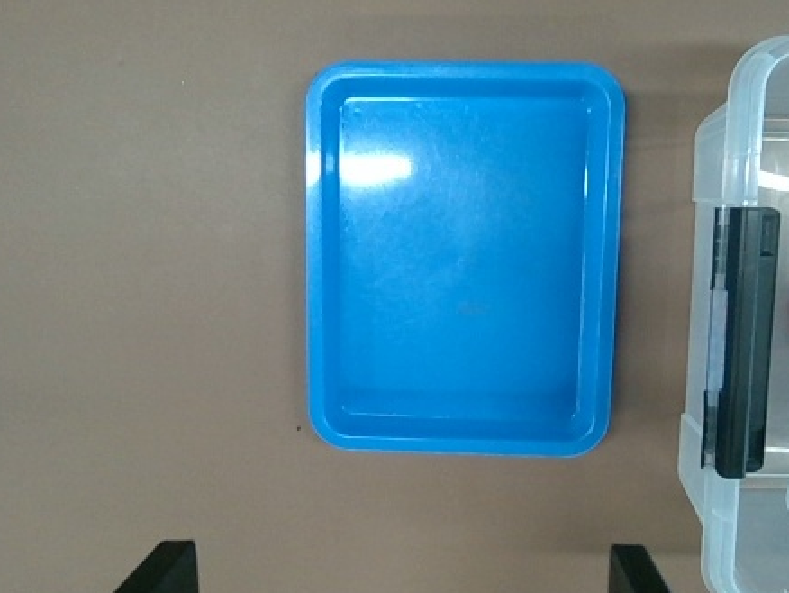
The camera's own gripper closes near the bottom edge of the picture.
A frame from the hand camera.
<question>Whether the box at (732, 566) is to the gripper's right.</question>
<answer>Yes.</answer>
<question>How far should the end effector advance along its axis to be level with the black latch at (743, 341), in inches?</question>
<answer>11.4</answer>
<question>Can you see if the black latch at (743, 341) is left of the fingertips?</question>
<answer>No.</answer>
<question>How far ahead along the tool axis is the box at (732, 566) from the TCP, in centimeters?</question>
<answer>31.0</answer>
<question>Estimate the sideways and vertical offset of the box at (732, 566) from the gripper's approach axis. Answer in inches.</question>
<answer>8.2 right, then 5.4 down</answer>
